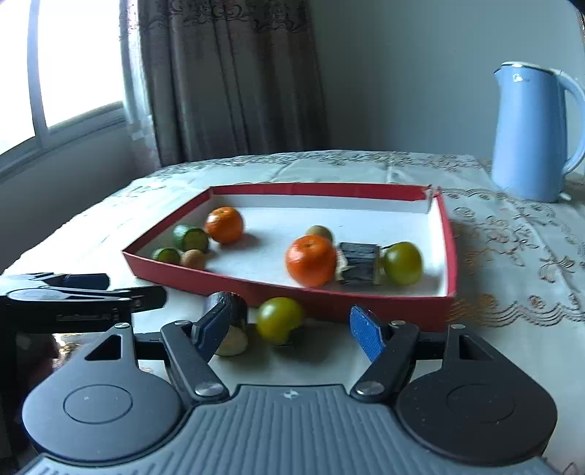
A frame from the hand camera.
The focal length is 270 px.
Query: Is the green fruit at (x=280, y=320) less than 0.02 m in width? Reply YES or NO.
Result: NO
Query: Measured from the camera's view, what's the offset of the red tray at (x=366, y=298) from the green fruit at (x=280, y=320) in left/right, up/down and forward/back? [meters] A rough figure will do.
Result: right by 0.05 m, up by 0.01 m, back by 0.00 m
